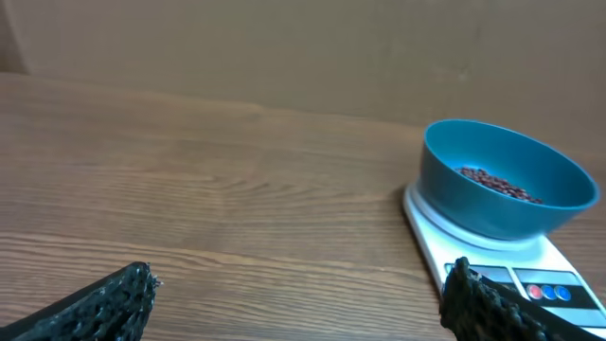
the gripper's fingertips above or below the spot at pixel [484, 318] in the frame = above
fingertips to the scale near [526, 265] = 32 centimetres
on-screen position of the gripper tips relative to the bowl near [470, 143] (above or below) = below
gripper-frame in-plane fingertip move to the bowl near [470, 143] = 22 centimetres right, then 7 centimetres down
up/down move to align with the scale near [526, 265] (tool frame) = 15 centimetres down
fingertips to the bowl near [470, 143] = 38 centimetres
